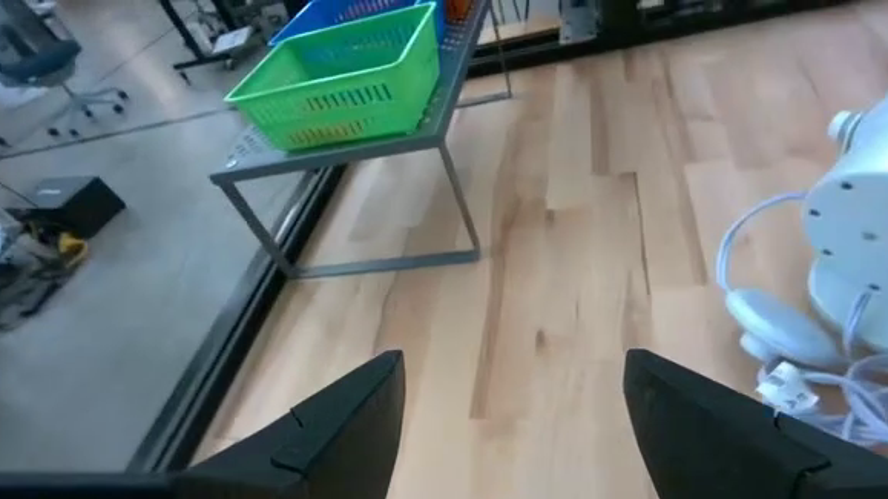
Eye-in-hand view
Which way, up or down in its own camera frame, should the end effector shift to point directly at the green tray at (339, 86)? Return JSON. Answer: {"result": "up"}
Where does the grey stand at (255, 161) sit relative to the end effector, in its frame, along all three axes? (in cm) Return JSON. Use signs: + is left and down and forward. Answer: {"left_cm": 19.6, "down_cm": -0.7, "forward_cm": 33.2}
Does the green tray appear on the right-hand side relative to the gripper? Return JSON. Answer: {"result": false}
